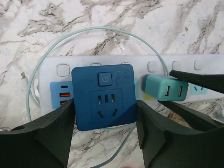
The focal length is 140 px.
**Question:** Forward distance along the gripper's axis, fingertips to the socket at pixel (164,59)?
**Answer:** about 85 mm

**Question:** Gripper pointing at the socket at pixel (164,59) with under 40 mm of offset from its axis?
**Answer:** no

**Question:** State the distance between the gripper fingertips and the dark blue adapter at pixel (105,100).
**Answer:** about 20 mm

